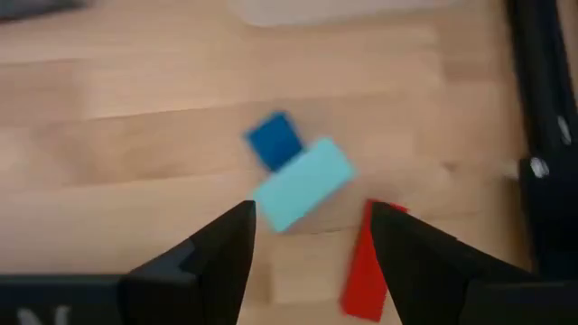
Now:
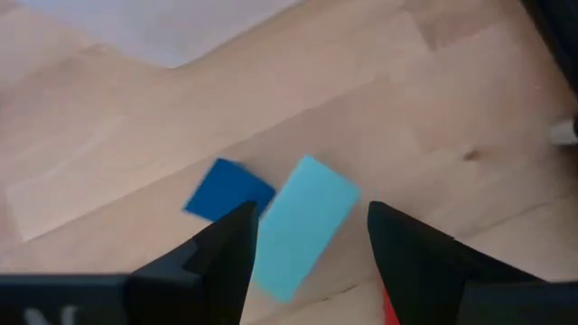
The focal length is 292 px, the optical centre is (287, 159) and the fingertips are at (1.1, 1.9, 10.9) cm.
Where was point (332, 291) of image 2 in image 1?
[321, 229]
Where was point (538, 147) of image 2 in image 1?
[491, 174]
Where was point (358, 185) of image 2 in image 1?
[354, 166]
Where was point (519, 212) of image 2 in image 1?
[465, 213]
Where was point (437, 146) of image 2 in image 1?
[423, 153]
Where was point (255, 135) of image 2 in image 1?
[299, 99]
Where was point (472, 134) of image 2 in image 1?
[450, 152]
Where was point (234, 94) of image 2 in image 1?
[293, 63]
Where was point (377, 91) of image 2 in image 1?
[395, 100]
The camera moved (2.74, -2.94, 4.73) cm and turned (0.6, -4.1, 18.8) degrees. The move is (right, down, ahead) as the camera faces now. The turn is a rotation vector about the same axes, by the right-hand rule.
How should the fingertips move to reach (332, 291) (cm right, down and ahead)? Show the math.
Same point in image 1: (321, 229)
Lens distortion: small
Without the rotation = (321, 229) rotated by (-0.6, 4.1, -18.8) degrees = (364, 215)
Shift in y = 215 - 291 = -76 px
Pixels from centre = 215 - 159 = 56 px
Depth = (focal length × move down - pixels from centre × move ahead) / shift = (292 × (-2.94) - 56 × 4.73) / (-76) = (-858.48 - 264.88) / (-76) = -1123.36 / (-76) = 14.8 cm
Right of the camera = (x - centre x) × depth / focal length = (332 - 287) × 14.8 / 292 = 2.3 cm
Down from the camera = (y - centre y) × depth / focal length = (291 - 159) × 14.8 / 292 = 6.7 cm
From the fingertips = (right, down, depth) - fingertips = (2.3, 6.7, 14.8) - (1.1, 1.9, 10.9) = (1.2, 4.8, 3.9) cm
Between the fingers? no
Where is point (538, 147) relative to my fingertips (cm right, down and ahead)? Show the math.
Same point in image 1: (491, 174)
Lens distortion: small
Without the rotation = (491, 174) rotated by (-0.6, 4.1, -18.8) degrees = (517, 104)
Shift in y = 104 - 147 = -43 px
Pixels from centre = 104 - 159 = -55 px
Depth = (focal length × move down - pixels from centre × move ahead) / shift = (292 × (-2.94) - (-55) × 4.73) / (-43) = (-858.48 - (-260.15)) / (-43) = -598.33 / (-43) = 13.9 cm
Right of the camera ≈ 12.2 cm
Down from the camera ≈ -0.6 cm
From the fingertips = (right, down, depth) - fingertips = (12.2, -0.6, 13.9) - (1.1, 1.9, 10.9) = (11.1, -2.5, 3.0) cm
Between the fingers? no
